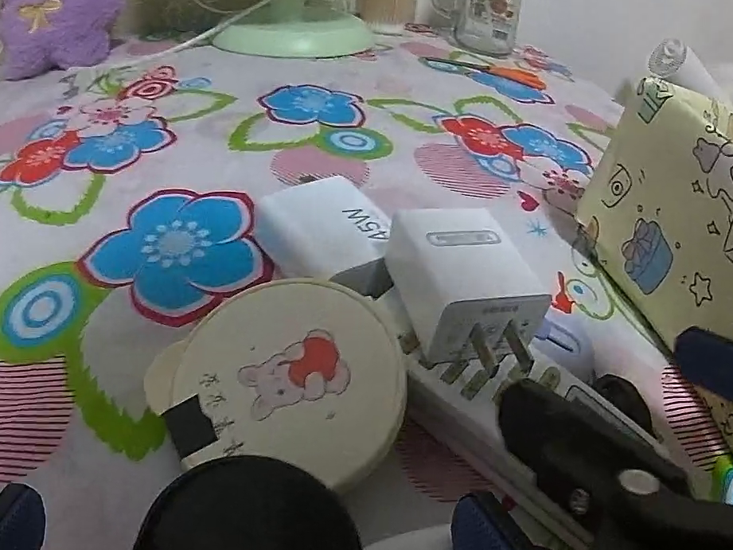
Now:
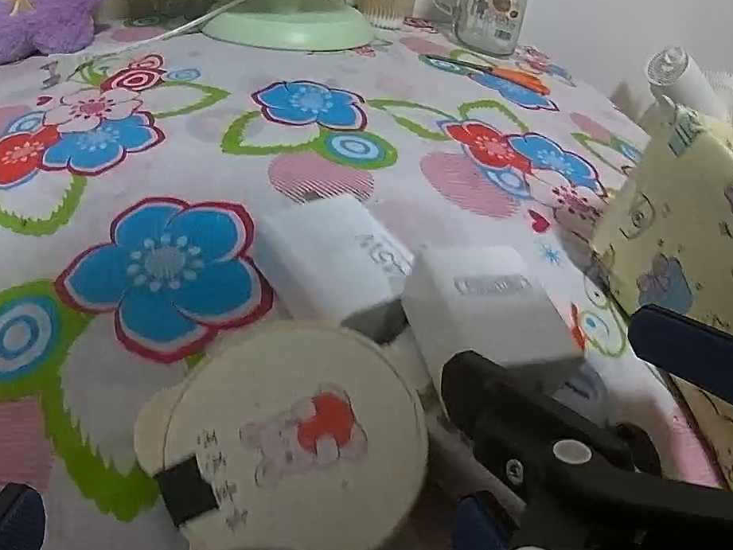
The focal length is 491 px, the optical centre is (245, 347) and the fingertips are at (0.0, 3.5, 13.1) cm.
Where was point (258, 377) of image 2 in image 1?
[253, 326]
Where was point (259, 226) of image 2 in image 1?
[260, 207]
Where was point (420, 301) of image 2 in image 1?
[402, 261]
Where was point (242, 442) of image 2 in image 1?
[240, 382]
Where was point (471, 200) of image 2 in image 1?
[462, 183]
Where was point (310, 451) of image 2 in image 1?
[300, 387]
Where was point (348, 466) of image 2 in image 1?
[334, 399]
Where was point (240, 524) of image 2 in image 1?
[237, 452]
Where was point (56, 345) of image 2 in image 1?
[78, 314]
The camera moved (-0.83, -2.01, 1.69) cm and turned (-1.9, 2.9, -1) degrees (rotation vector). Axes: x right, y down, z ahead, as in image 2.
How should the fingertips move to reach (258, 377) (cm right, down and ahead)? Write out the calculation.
Match in image 1: (253, 326)
Lens distortion: small
With the camera's turn undone = (253, 326) rotated by (1.9, -2.9, 1) degrees = (229, 310)
Disparity in y = 310 − 377 = -67 px
Pixels from centre = 310 − 347 = -37 px
Depth = (focal length × move down − pixels from centre × move ahead) / disparity = (491 × (-2.01) − (-37) × 1.69) / (-67) = (-986.91 − (-62.53)) / (-67) = -924.38 / (-67) = 13.8 cm
Right of the camera = (x − centre x) × depth / focal length = (258 − 245) × 13.8 / 491 = 0.4 cm
Down from the camera = (y − centre y) × depth / focal length = (377 − 347) × 13.8 / 491 = 0.8 cm
Offset = (right, down, depth) − fingertips = (0.4, 0.8, 13.8) − (0.0, 3.5, 13.1) = (0.4, -2.7, 0.7) cm
Between the fingers? no
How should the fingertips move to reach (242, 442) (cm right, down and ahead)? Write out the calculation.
Match in image 1: (240, 382)
Lens distortion: small
With the camera's turn undone = (240, 382) rotated by (1.9, -2.9, 1) degrees = (215, 365)
Disparity in y = 365 − 442 = -77 px
Pixels from centre = 365 − 347 = 18 px
Depth = (focal length × move down − pixels from centre × move ahead) / disparity = (491 × (-2.01) − 18 × 1.69) / (-77) = (-986.91 − 30.42) / (-77) = -1017.33 / (-77) = 13.2 cm
Right of the camera = (x − centre x) × depth / focal length = (242 − 245) × 13.2 / 491 = -0.1 cm
Down from the camera = (y − centre y) × depth / focal length = (442 − 347) × 13.2 / 491 = 2.6 cm
Offset = (right, down, depth) − fingertips = (-0.1, 2.6, 13.2) − (0.0, 3.5, 13.1) = (-0.1, -0.9, 0.1) cm
Between the fingers? yes
